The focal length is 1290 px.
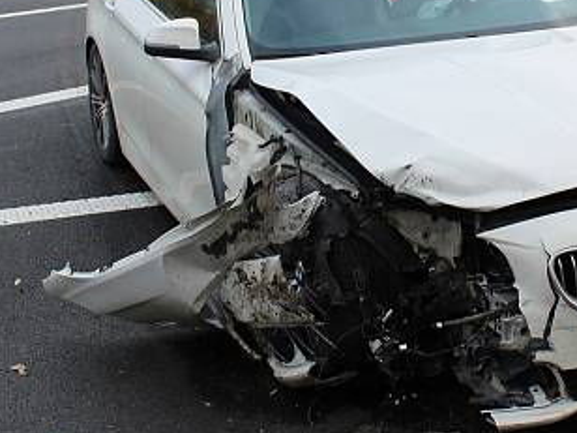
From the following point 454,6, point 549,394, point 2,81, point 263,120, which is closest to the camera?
point 549,394

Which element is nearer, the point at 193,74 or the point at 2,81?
the point at 193,74

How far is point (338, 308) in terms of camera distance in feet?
12.4

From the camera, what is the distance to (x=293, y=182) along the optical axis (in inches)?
154

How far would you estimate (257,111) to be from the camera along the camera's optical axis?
4302mm

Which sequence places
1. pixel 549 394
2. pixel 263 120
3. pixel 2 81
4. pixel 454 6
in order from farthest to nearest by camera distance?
1. pixel 2 81
2. pixel 454 6
3. pixel 263 120
4. pixel 549 394

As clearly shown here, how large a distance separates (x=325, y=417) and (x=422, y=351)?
17.9 inches

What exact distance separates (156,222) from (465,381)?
272 centimetres

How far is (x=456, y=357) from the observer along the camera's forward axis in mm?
3721

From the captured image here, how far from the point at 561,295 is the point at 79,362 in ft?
6.11

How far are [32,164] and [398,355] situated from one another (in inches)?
160

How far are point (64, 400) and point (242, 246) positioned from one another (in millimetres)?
806

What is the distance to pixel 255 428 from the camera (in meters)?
4.02

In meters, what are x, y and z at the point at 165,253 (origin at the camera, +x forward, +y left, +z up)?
(4.17, 0.38, -0.12)

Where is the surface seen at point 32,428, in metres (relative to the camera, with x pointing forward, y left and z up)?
(4.11, 0.77, -0.64)

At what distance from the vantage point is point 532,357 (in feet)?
11.6

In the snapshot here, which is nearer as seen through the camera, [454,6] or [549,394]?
[549,394]

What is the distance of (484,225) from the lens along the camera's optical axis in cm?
356

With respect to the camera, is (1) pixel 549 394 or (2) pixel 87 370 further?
(2) pixel 87 370

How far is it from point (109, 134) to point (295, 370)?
3.32m

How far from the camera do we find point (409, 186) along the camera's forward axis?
3.59 meters

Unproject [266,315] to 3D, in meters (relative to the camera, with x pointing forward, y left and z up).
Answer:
(3.90, 0.06, -0.29)

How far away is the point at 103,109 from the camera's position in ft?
23.2
